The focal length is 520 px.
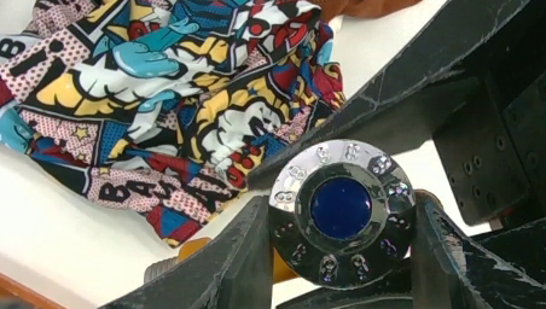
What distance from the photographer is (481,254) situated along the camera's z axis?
0.316ft

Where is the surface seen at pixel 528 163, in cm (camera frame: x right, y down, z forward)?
(7.8, 0.3, 15.1)

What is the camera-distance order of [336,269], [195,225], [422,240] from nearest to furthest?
[336,269]
[422,240]
[195,225]

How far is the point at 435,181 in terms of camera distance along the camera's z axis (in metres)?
0.572

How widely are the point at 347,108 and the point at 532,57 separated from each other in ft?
0.193

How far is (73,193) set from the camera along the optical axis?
54.8 centimetres

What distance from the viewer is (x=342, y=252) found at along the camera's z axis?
3.93 inches

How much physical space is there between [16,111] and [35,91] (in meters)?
0.033

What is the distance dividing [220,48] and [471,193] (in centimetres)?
40.8

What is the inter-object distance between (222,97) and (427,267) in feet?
1.402

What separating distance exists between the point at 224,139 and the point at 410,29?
293 millimetres

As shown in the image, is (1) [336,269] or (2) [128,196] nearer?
(1) [336,269]

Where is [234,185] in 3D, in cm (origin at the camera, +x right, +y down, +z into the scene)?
(-3.5, 3.0, 52.2)

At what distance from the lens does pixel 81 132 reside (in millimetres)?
532

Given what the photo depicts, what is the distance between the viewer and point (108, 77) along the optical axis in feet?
1.717

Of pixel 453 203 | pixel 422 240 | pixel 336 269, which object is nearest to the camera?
pixel 336 269

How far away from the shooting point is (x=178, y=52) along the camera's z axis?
0.553m

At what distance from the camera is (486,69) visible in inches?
6.07

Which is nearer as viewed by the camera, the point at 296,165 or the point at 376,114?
the point at 296,165

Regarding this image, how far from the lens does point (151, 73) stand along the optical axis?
536 millimetres

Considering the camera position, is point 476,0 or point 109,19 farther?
point 109,19

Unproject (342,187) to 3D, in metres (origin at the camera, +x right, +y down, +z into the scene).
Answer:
(0.017, 0.008, 0.129)

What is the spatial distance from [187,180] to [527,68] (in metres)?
0.427
